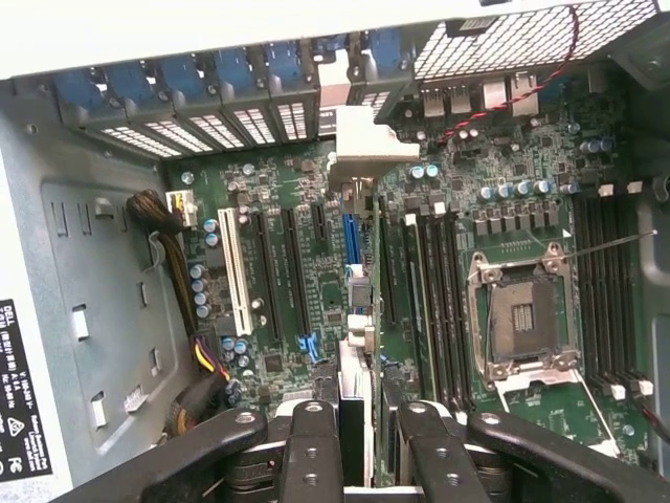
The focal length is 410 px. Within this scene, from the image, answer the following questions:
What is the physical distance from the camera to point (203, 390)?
230mm

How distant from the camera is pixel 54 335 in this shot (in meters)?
0.15

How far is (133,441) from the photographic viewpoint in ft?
0.64

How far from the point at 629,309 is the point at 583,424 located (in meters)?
0.09

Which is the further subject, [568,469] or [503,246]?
[503,246]

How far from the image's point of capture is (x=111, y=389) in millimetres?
183

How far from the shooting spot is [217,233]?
28.0 centimetres

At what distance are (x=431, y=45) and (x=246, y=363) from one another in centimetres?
22.7

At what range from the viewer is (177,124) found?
7.65 inches

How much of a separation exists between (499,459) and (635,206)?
0.916 feet

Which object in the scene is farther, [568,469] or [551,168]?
[551,168]

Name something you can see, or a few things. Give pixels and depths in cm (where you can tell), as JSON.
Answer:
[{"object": "CPU socket", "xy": [525, 304], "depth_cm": 29.5}, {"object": "gpu", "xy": [359, 403]}]

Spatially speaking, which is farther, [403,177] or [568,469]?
[403,177]

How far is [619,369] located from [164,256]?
33.2 cm

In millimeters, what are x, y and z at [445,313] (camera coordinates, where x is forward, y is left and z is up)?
(292, -79, -40)

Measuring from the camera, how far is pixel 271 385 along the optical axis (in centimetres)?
29.4

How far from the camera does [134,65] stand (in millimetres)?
156

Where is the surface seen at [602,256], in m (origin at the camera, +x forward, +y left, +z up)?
(0.295, -0.194, 0.000)
